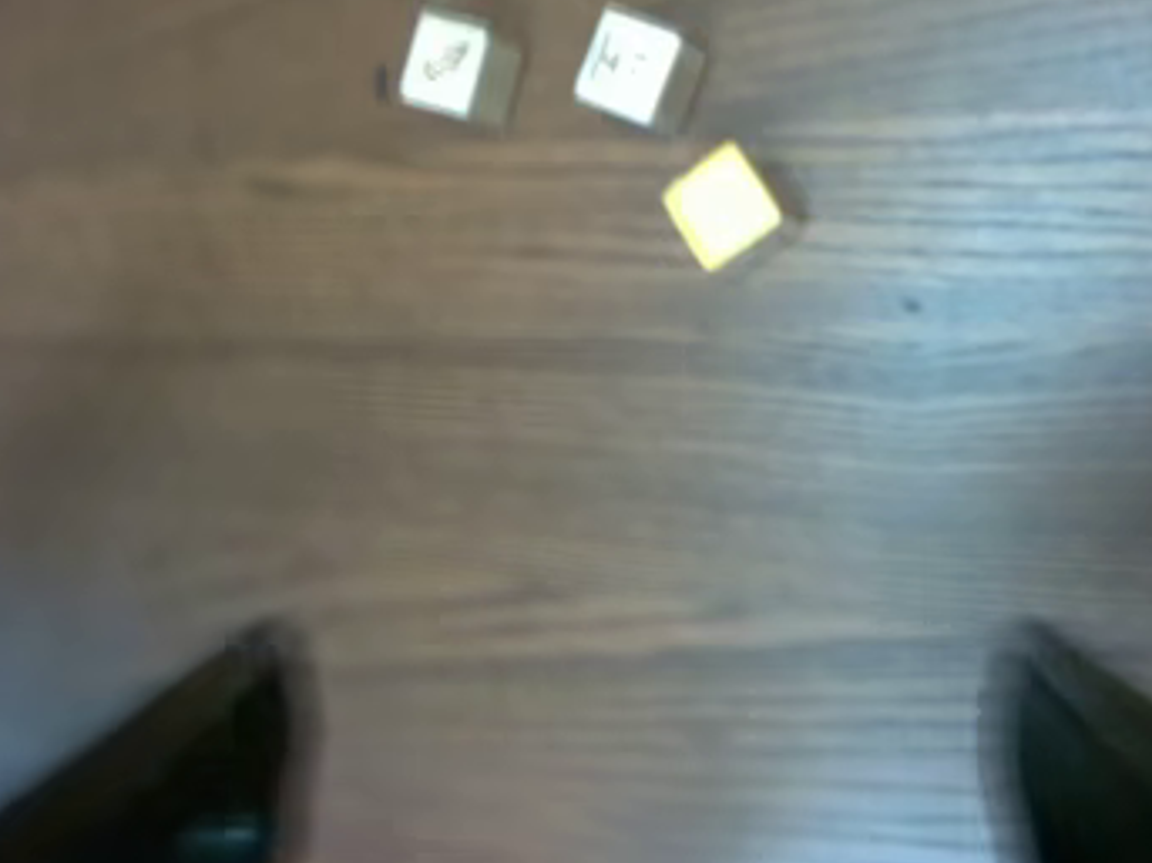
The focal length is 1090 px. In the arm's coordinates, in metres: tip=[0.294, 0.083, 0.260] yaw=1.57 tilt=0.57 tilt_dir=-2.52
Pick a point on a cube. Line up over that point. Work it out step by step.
Cube: pixel (643, 68)
Spot straight below the gripper: (947, 407)
Gap right in the image ~ -0.094 m
Gap up in the image ~ 0.109 m
Image right, in the arm's axes = (cos(yaw), sin(yaw)) = (cos(1.57), sin(1.57)) = (0.001, 1.000)
Image up, in the arm's axes = (-sin(yaw), cos(yaw)) = (-1.000, 0.001)
Move = gap right * image right + gap up * image up = -0.094 * (0.001, 1.000) + 0.109 * (-1.000, 0.001) = (-0.109, -0.094) m
Goal = tip + move = (0.294, 0.083) + (-0.109, -0.094) = (0.185, -0.011) m
Length of the move = sqrt((-0.109)**2 + (-0.094)**2) = 0.144 m
Already lined up (within 0.02 m)? 0.144 >= 0.02, so no
